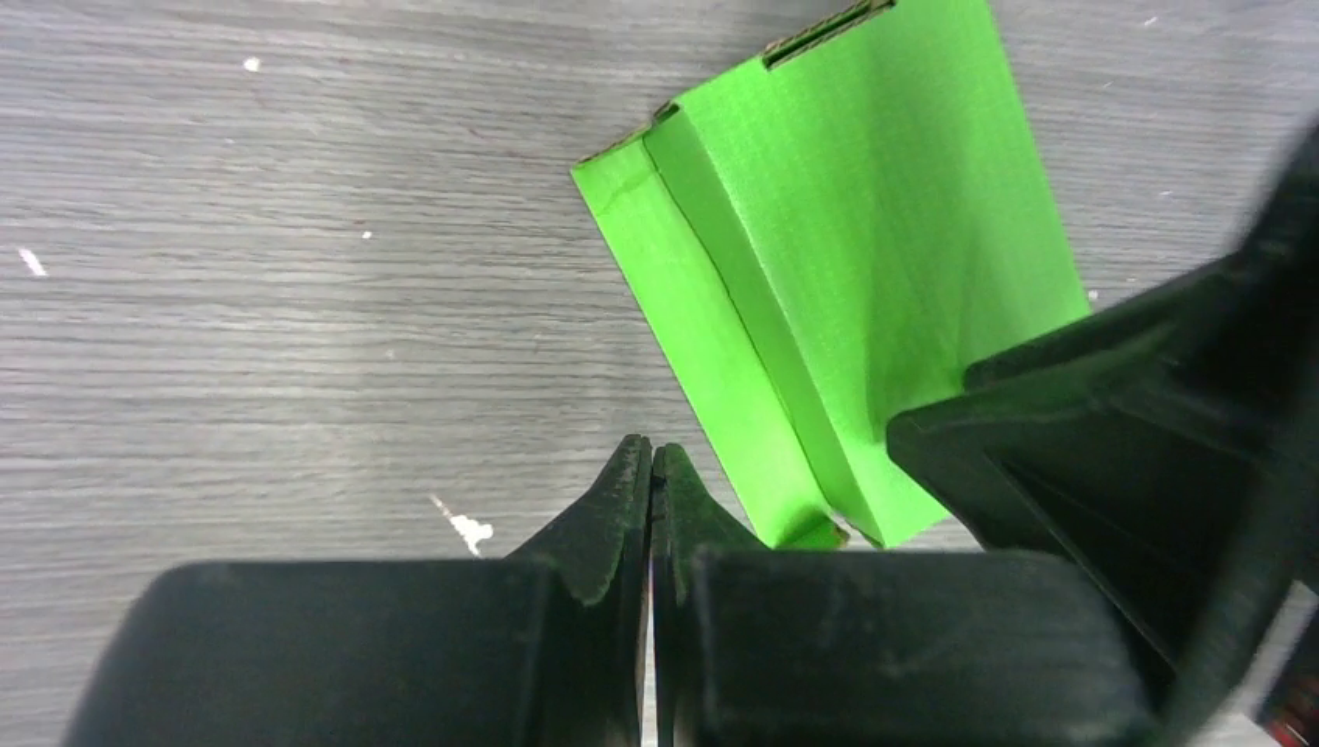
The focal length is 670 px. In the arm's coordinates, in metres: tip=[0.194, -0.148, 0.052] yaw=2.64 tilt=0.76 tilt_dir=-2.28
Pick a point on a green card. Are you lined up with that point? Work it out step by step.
Green card: at (826, 213)
Spot straight below the gripper: (623, 423)
Gap right in the image ≈ 0.043 m
Gap up in the image ≈ 0.054 m
Image right, in the arm's axes = (cos(yaw), sin(yaw)) = (cos(2.64), sin(2.64)) = (-0.877, 0.481)
Image up, in the arm's axes = (-sin(yaw), cos(yaw)) = (-0.481, -0.877)
Move = gap right × image right + gap up × image up = 0.043 × (-0.877, 0.481) + 0.054 × (-0.481, -0.877) = (-0.064, -0.027) m
New position = tip + move = (0.194, -0.148) + (-0.064, -0.027) = (0.130, -0.175) m
Length of the move = √((-0.064)² + (-0.027)²) = 0.069 m
Lined up (within 0.02 m)? 0.069 ≥ 0.02, so no
